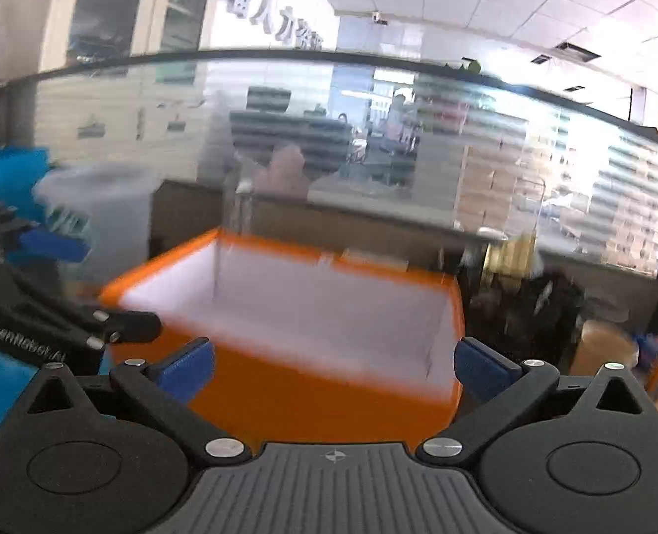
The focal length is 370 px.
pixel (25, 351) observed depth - 11.4 cm
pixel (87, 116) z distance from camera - 57.7 cm
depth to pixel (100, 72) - 53.6 cm
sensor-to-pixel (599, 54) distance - 306.4 cm
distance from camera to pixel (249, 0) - 209.2 cm
